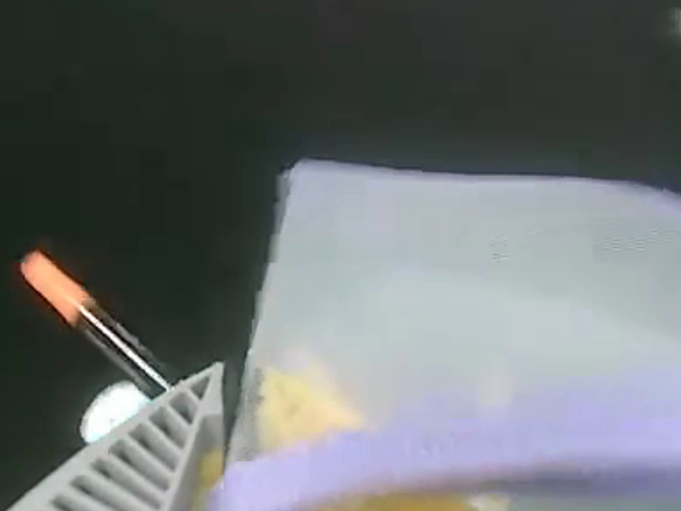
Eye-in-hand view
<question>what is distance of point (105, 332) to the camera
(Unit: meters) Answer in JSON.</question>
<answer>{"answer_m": 0.264}</answer>
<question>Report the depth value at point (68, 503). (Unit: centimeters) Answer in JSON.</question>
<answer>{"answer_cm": 9.4}</answer>
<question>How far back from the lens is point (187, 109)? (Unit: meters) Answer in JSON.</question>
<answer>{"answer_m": 0.349}</answer>
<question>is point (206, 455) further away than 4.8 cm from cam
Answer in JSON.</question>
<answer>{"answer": true}</answer>
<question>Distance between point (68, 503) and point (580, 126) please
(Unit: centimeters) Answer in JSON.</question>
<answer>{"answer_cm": 33.1}</answer>
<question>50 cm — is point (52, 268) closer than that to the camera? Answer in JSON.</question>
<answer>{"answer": true}</answer>
